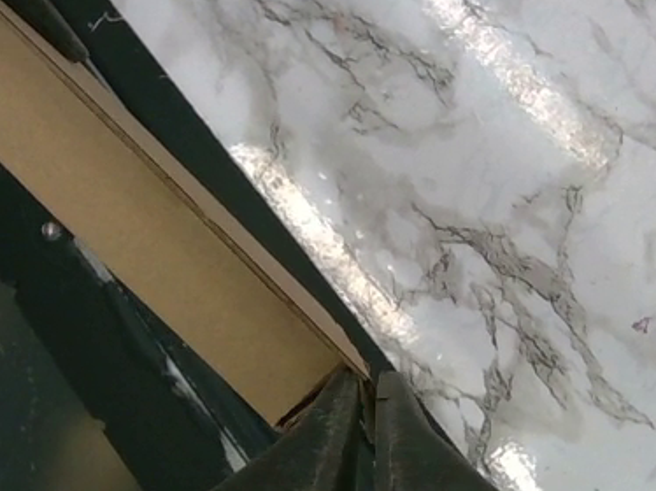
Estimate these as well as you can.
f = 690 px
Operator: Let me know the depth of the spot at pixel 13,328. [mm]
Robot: 436
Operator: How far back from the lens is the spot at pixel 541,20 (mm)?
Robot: 338
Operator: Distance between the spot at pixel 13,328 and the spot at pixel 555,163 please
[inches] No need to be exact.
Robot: 13
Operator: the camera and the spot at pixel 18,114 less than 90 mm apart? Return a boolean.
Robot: False
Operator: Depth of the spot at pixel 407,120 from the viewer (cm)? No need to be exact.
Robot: 36
